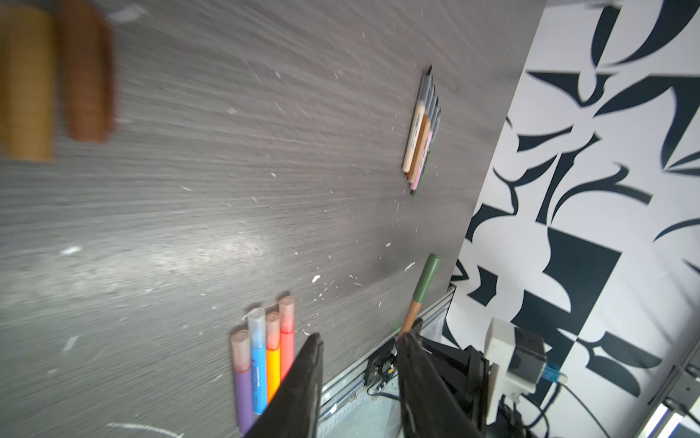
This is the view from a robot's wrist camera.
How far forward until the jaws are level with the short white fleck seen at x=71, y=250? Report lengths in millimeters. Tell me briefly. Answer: 47 mm.
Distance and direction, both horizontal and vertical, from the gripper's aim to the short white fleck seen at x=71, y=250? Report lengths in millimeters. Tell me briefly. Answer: 155 mm left and 10 mm up, then it's aligned.
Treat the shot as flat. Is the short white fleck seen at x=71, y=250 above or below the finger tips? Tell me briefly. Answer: The short white fleck seen at x=71, y=250 appears above the finger tips in the shot.
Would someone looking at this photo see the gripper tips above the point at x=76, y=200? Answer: No.
